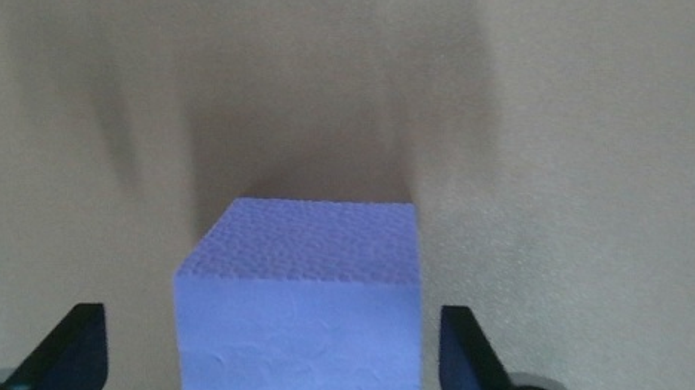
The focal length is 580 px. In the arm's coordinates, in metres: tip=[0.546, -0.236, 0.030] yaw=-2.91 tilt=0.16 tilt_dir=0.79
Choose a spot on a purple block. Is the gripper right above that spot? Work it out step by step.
Purple block: at (297, 355)
Spot straight below the gripper: (272, 339)
Error right in the image ≈ 0.011 m
Error up in the image ≈ 0.010 m (measured parallel to the ground, though from here the point appears below the landing spot)
Image right, in the arm's axes = (cos(yaw), sin(yaw)) = (cos(-2.91), sin(-2.91)) = (-0.973, -0.230)
Image up, in the arm's axes = (-sin(yaw), cos(yaw)) = (0.230, -0.973)
Move = error right × image right + error up × image up = 0.011 × (-0.973, -0.230) + 0.010 × (0.230, -0.973) = (-0.008, -0.012) m
New position = tip + move = (0.546, -0.236) + (-0.008, -0.012) = (0.538, -0.248) m
Distance to move = √((-0.008)² + (-0.012)²) = 0.014 m
Lined up (within 0.02 m)? 0.014 < 0.02, so yes
